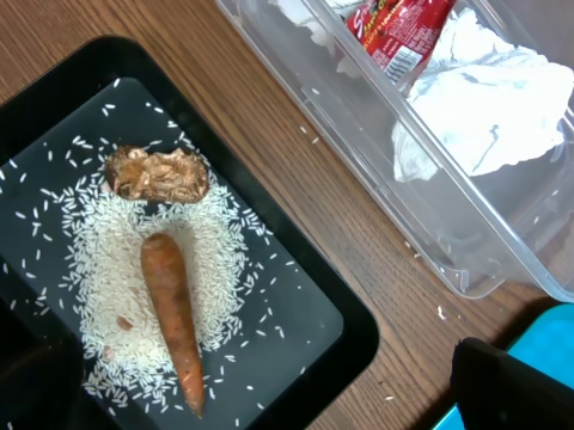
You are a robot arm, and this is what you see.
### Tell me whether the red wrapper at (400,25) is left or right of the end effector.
right

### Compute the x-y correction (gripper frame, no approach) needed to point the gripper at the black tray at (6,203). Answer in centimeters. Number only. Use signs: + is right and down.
-17.6, 3.4

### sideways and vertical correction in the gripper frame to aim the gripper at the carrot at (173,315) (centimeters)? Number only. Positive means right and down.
-6.0, 9.2

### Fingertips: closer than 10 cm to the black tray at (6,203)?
No.

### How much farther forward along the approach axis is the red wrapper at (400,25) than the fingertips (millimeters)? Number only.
243

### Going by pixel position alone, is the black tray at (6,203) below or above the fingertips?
Above.

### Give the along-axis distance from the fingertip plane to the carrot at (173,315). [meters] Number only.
0.122

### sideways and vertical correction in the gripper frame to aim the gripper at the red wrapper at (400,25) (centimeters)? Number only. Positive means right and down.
9.5, -7.4

